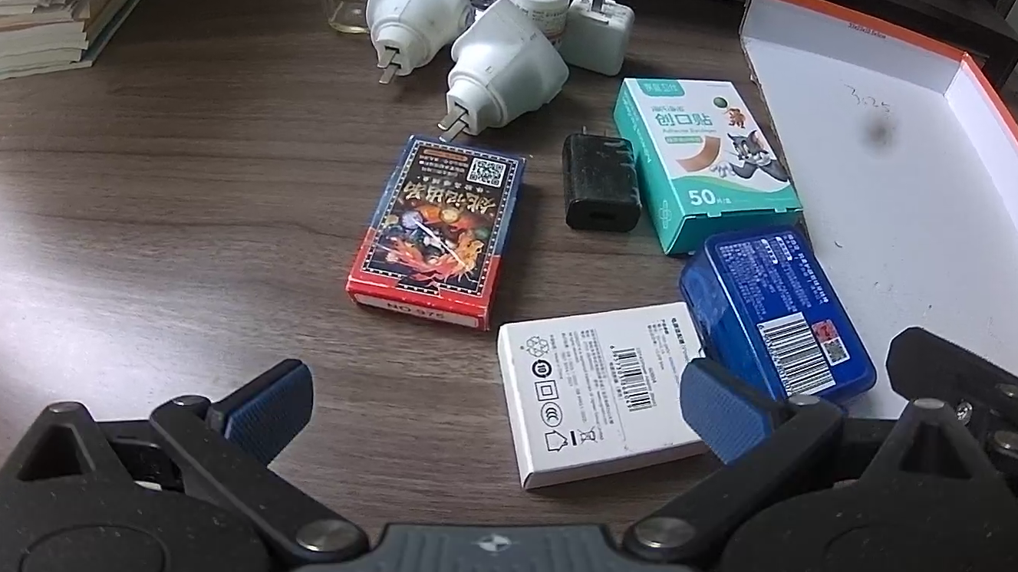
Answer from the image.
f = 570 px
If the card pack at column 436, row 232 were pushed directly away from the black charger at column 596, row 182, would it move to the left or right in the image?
left

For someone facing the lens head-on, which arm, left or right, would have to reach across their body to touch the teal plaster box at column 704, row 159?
right

